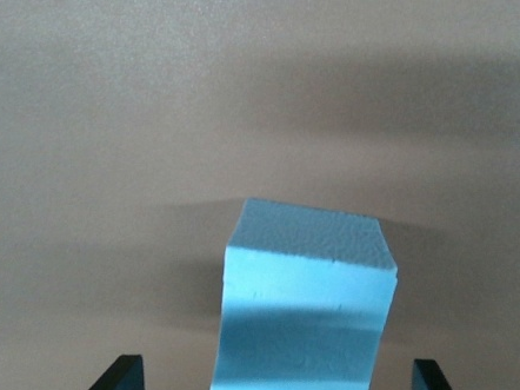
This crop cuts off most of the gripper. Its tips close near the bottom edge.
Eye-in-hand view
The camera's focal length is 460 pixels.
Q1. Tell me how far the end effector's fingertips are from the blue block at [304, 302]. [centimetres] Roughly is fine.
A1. About 4 centimetres straight-line.

